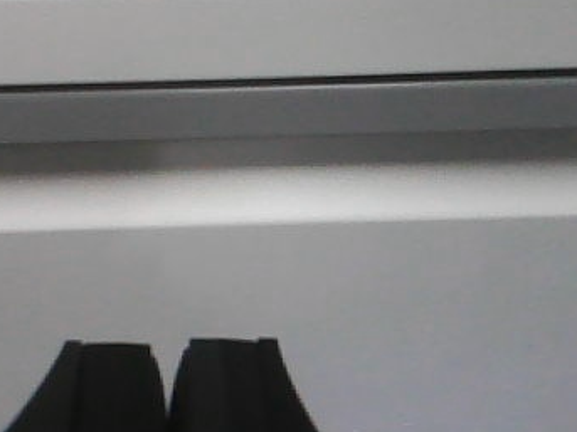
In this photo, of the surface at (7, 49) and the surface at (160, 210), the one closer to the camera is the surface at (7, 49).
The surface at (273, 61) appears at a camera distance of two hundred eighteen millimetres.
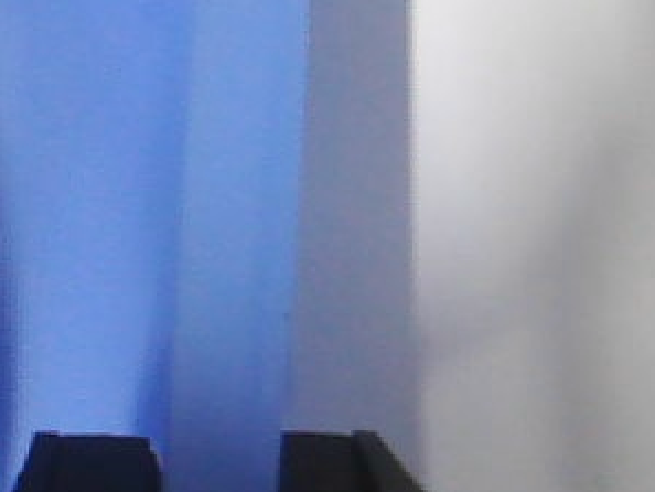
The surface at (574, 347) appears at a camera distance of one hundred sixty-five millimetres.
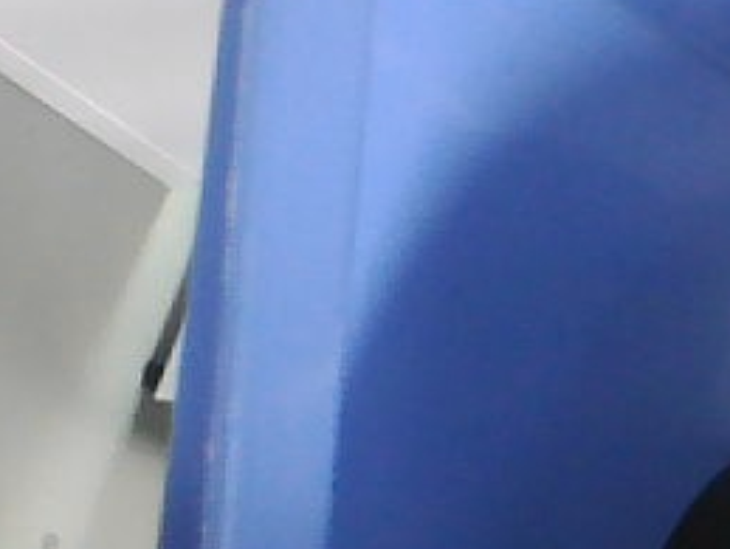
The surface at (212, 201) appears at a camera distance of one hundred twenty-three millimetres.
